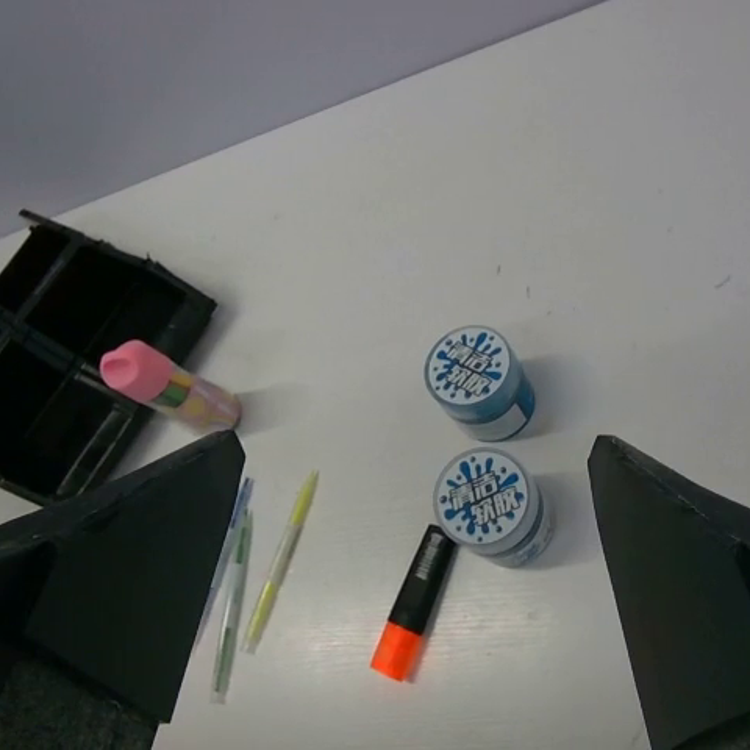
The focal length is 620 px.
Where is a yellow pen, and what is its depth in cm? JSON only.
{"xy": [267, 597], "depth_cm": 47.7}
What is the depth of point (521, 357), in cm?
48.8
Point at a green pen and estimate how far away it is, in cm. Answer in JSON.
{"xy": [239, 561], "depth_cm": 50.0}
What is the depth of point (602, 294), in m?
0.485
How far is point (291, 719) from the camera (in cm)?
43.3
